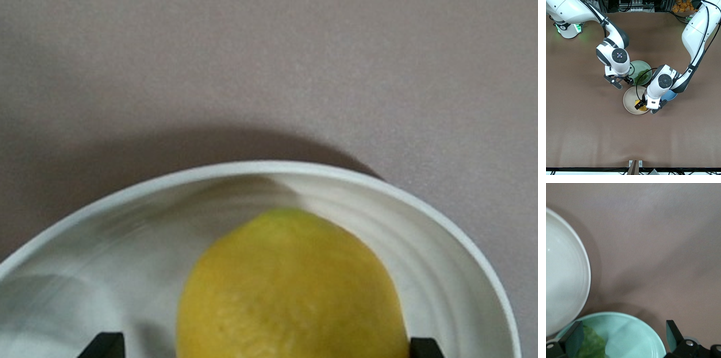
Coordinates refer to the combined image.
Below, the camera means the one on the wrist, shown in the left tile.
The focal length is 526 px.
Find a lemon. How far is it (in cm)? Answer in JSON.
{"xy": [295, 346], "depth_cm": 12.2}
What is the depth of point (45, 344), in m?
0.15
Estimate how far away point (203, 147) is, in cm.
16.5
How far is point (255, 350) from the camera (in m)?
0.12
